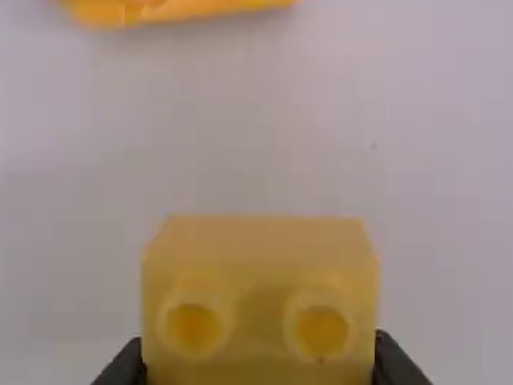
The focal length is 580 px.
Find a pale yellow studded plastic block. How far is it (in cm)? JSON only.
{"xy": [259, 312], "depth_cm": 7.7}
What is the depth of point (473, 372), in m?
0.160
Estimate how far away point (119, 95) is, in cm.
14.2
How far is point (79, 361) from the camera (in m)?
0.155
